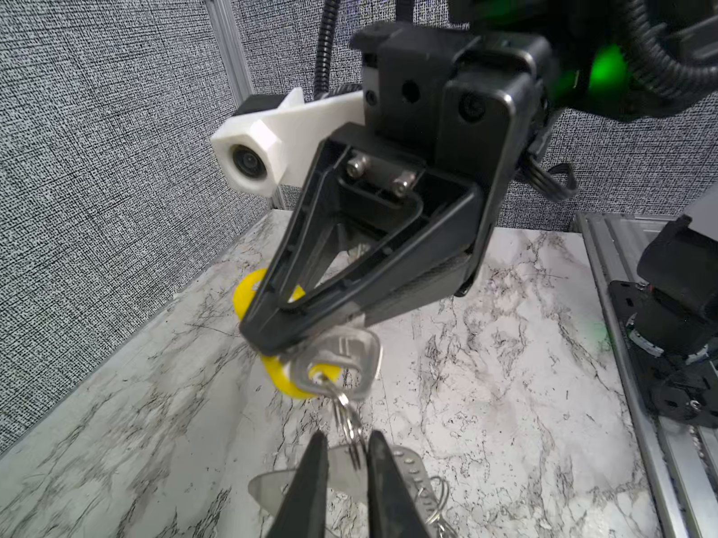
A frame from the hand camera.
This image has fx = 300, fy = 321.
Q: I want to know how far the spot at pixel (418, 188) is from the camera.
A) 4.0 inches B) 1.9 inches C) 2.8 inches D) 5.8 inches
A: A
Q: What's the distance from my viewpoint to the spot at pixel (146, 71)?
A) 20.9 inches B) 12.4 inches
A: A
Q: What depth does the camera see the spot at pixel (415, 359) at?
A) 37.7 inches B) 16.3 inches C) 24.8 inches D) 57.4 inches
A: B
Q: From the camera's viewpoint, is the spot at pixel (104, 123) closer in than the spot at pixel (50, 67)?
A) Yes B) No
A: B
